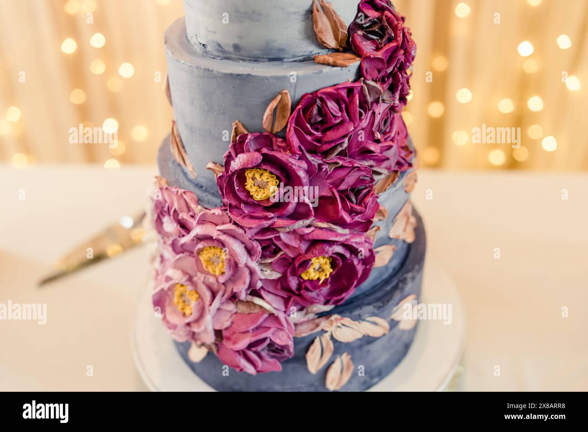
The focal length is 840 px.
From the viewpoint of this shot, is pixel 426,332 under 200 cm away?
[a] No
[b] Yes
[b]
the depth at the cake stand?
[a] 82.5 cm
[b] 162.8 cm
[a]
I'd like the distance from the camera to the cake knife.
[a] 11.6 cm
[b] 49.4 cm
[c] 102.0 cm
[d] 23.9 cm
[c]
